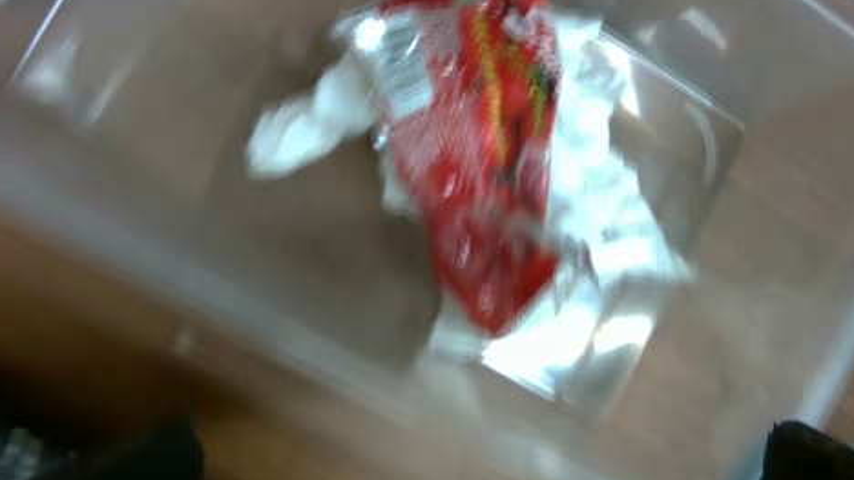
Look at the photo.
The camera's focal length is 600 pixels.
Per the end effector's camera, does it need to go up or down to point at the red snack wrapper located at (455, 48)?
Up
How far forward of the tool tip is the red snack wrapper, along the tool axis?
Approx. 14.4 cm
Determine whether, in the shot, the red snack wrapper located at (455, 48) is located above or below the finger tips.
Above
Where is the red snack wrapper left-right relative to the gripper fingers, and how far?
Left by 0.9 cm
